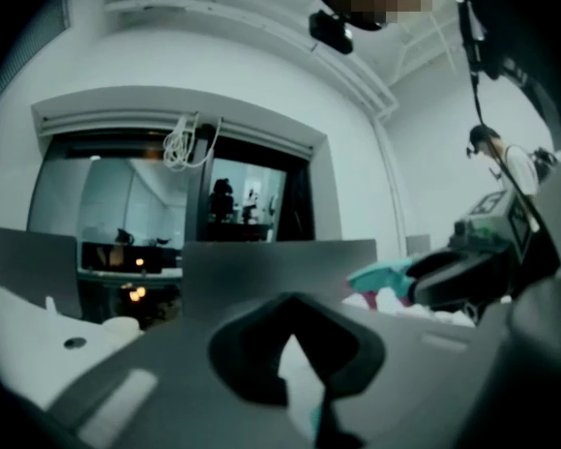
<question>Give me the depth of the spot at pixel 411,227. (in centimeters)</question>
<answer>136.3 cm</answer>
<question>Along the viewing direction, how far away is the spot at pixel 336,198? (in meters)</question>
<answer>0.861 m</answer>
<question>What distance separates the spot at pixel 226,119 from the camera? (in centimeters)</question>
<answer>75.5 cm</answer>
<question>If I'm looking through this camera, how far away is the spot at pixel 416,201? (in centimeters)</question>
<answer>137.0 cm</answer>
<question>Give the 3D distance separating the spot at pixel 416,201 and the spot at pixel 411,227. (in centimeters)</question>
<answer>34.8 cm</answer>
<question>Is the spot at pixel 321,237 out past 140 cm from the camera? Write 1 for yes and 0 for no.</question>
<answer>0</answer>
